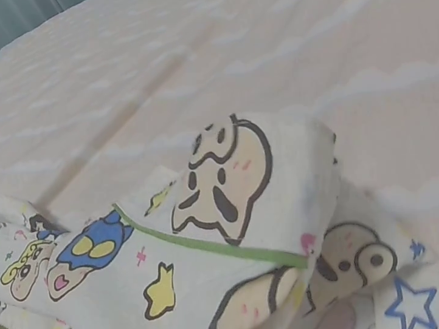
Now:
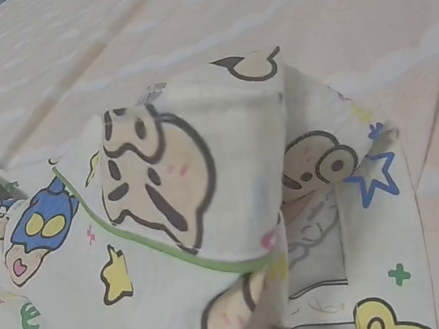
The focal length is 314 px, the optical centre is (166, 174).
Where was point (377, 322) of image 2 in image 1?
out of view
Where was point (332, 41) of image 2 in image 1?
[384, 154]
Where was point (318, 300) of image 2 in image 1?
out of view
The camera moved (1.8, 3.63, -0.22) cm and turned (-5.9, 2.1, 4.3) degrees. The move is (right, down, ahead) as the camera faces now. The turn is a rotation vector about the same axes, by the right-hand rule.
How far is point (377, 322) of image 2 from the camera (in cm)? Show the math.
In image 1: out of view, so can't triangulate
Depth by eye: about 8.7 cm
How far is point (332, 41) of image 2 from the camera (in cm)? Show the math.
In image 1: (384, 154)
Lens distortion: too large to triangulate
Depth by eye: about 14.5 cm
